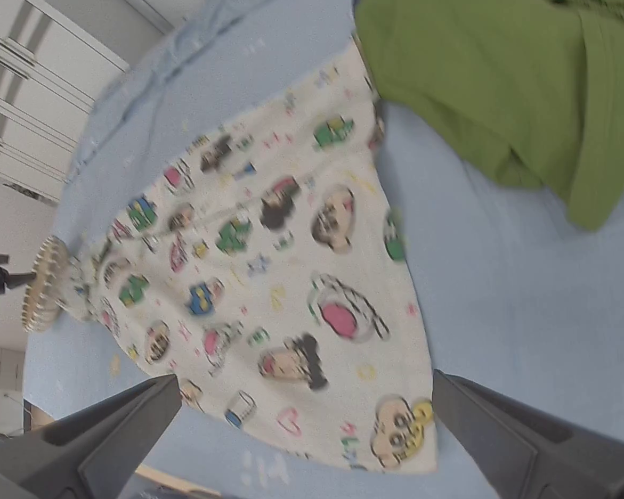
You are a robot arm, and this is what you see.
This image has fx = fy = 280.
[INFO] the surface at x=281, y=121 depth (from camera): 0.32 m
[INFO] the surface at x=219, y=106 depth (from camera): 0.43 m
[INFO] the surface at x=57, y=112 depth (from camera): 1.14 m
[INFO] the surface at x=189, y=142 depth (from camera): 0.44 m
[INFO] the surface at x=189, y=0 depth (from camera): 1.15 m
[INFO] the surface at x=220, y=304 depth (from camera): 0.27 m
